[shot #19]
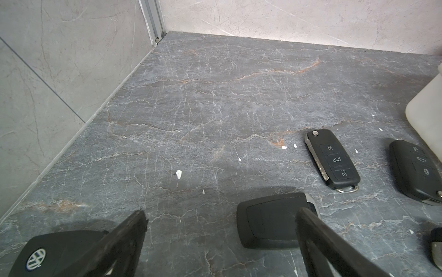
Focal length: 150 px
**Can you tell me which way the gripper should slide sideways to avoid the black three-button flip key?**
left

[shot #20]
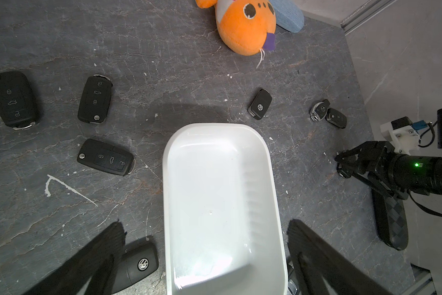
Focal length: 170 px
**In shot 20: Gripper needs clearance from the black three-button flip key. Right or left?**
right

